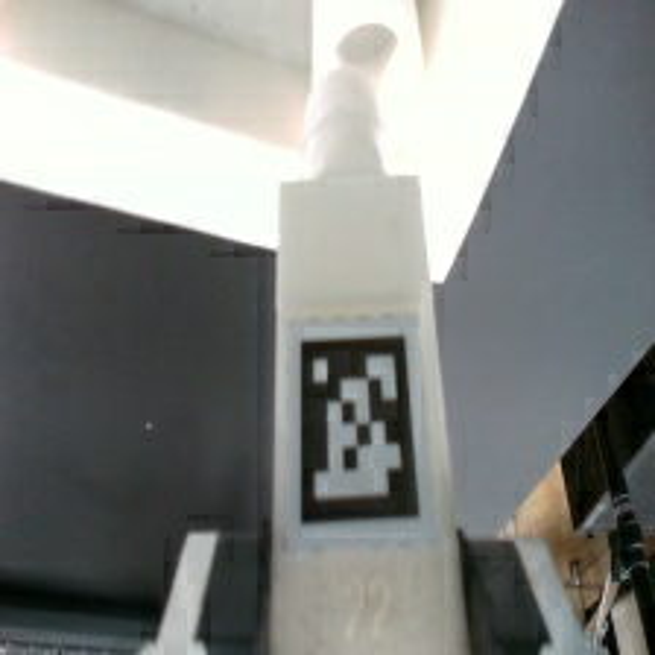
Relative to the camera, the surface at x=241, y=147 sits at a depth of 14.4 cm.
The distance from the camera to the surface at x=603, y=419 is 66.6 cm.
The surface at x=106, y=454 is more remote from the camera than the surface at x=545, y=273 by 6.5 cm.
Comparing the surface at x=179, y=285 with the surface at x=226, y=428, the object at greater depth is the surface at x=226, y=428.
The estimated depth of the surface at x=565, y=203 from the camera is 20.3 cm.
